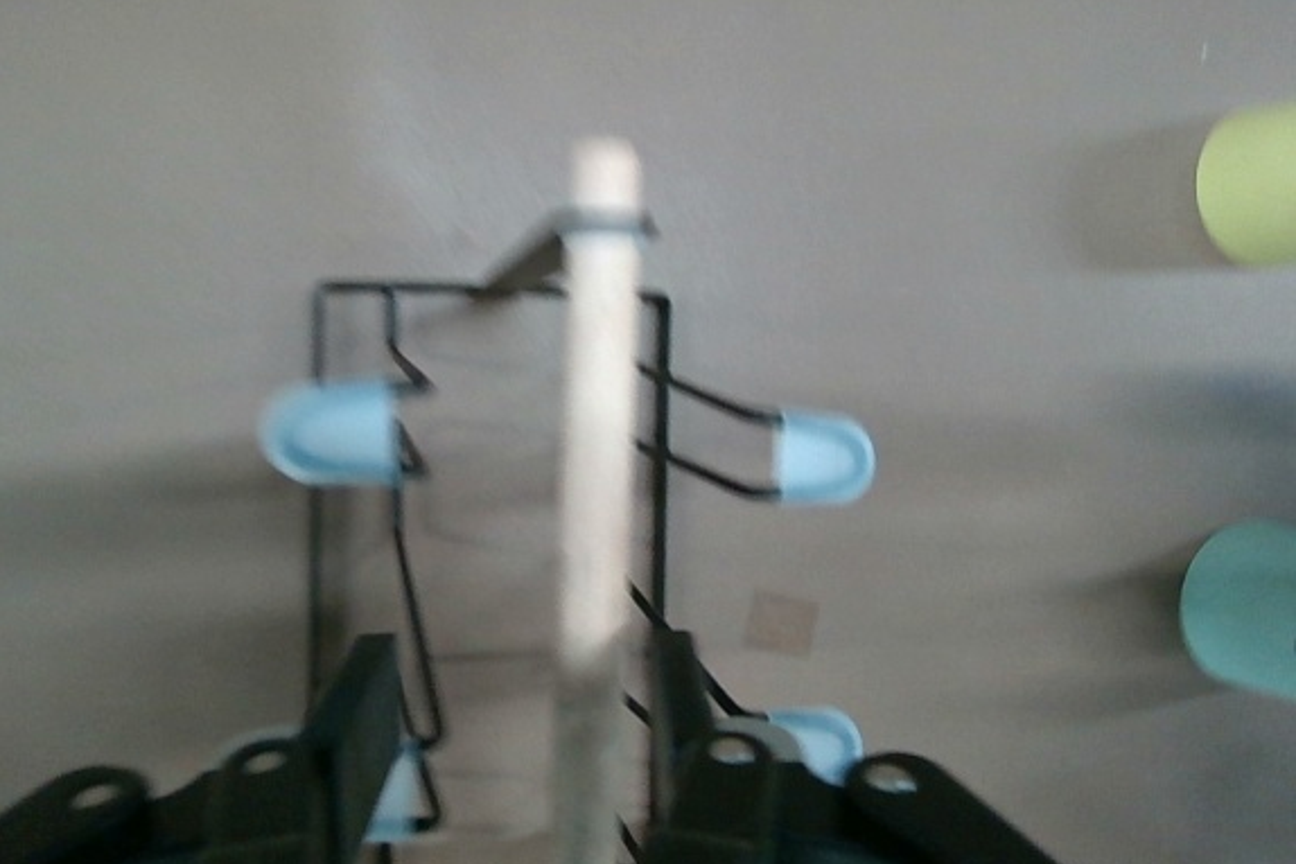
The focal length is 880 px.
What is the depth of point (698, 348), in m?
0.352
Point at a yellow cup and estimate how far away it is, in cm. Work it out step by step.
Pixel: (1247, 156)
Endpoints: (1246, 111), (1246, 262)
Apparent size = 262 - 111 = 151 px
Physical size: about 6.9 cm
Distance = focal length * physical size / apparent size = 880 * 6.9 / 151 = 40.2 cm
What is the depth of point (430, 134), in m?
0.333
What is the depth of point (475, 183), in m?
0.336
